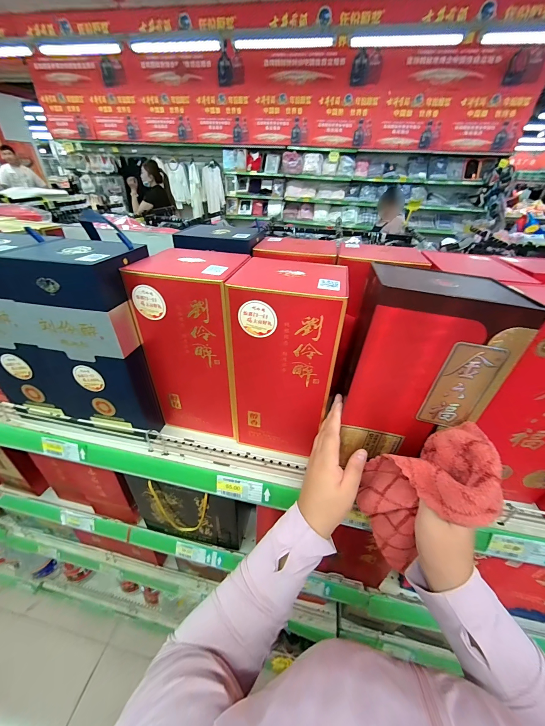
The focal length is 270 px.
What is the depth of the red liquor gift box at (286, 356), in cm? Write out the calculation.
Opposite edges: (290, 260), (271, 450)
Actual size ≈ 30.7 cm
Size in pixels = √((290 − 271)² + (450 − 260)²) = 191 px
Distance from the camera = focal length × actual size ÷ size in pixels = 270 × 30.7 ÷ 191 = 43.4 cm
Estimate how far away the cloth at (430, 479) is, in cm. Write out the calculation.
Opposite edges: (370, 525), (501, 460)
Actual size ≈ 18.0 cm
Size in pixels = √((501 − 370)² + (525 − 460)²) = 146 px
Distance from the camera = focal length × actual size ÷ size in pixels = 270 × 18.0 ÷ 146 = 33.3 cm
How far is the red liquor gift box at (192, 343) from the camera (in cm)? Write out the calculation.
Opposite edges: (184, 249), (184, 428)
Actual size ≈ 30.7 cm
Size in pixels = 428 − 249 = 179 px
Distance from the camera = focal length × actual size ÷ size in pixels = 270 × 30.7 ÷ 179 = 46.3 cm
